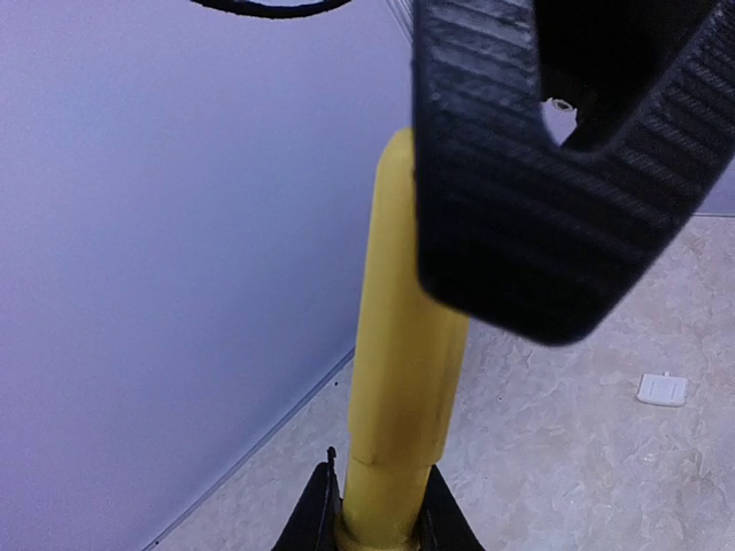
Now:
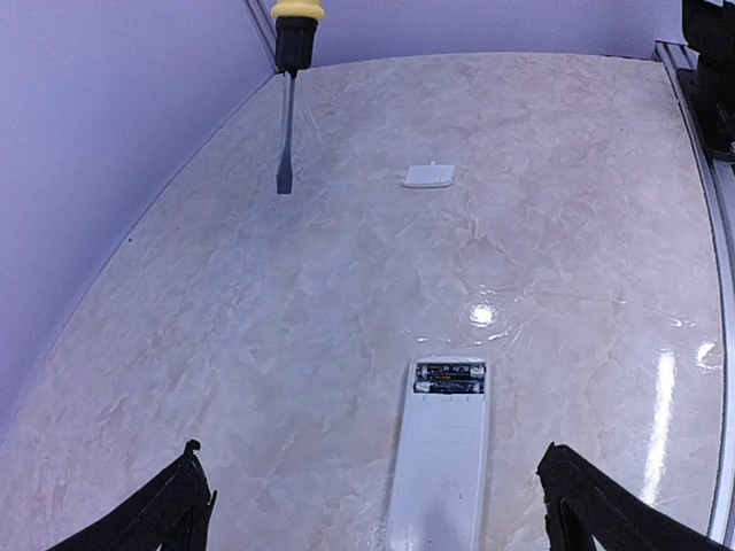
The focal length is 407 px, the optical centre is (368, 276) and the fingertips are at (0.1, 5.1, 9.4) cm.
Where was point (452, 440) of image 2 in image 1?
out of view
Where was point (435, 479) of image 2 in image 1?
out of view
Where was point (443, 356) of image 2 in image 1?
out of view
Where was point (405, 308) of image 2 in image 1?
[623, 545]
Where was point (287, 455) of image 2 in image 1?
out of view
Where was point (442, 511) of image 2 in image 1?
out of view
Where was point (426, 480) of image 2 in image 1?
out of view
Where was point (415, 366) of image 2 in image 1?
out of view
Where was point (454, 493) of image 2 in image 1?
out of view
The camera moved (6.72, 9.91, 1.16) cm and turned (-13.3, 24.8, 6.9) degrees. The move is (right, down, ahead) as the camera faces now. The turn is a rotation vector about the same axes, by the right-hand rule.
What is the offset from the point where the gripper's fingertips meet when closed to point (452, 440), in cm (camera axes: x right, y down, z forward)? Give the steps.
Match in image 1: out of view, so can't triangulate
Estimated depth ~ 22.3 cm
Right of the camera ~ 4.9 cm
Down from the camera ~ 9.7 cm
Offset = (right, down, depth) - fingertips = (4.9, 9.7, 22.3) - (0.1, 5.1, 9.4) = (4.8, 4.6, 12.9) cm
If I closed now, would that point be between the fingertips? no
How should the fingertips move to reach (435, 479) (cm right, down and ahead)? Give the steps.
Match in image 1: out of view, so can't triangulate
Estimated depth ~ 21.1 cm
Right of the camera ~ 3.8 cm
Down from the camera ~ 11.6 cm
Offset = (right, down, depth) - fingertips = (3.8, 11.6, 21.1) - (0.1, 5.1, 9.4) = (3.7, 6.5, 11.7) cm
If I closed now, would that point be between the fingertips? no
